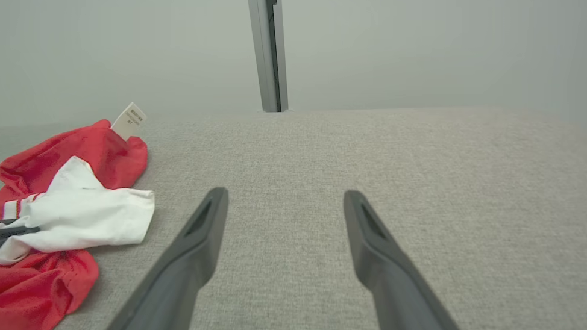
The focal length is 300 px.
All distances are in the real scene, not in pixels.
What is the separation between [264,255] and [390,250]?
12.5 cm

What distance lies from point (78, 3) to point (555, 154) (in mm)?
843

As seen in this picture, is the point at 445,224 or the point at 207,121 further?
the point at 207,121

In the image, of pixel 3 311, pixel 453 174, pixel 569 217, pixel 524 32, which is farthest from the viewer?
pixel 524 32

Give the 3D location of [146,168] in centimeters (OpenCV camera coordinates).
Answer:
(-14.5, 0.4, 28.7)

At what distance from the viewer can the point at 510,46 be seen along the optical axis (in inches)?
23.17

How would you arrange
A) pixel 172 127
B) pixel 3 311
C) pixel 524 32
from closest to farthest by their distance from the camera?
pixel 3 311 → pixel 172 127 → pixel 524 32

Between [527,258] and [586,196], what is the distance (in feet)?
0.331

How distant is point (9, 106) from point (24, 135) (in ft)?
1.727

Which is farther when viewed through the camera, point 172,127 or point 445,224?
point 172,127

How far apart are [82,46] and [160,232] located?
666 mm

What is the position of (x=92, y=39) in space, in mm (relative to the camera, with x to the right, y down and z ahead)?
(-446, -279, 651)

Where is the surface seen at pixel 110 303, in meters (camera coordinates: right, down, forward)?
(-0.110, 0.083, 0.168)

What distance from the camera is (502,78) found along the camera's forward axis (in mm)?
622

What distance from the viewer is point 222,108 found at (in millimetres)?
715

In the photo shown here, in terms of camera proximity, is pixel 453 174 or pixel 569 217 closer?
pixel 569 217

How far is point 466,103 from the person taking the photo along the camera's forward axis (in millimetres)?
658

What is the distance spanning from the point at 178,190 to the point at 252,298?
0.129 metres

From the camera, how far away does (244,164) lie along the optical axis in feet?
0.927

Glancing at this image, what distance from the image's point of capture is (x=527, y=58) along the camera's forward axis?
0.597 meters

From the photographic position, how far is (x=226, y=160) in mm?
293

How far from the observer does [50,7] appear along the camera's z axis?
619 millimetres

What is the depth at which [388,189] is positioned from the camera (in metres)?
0.242
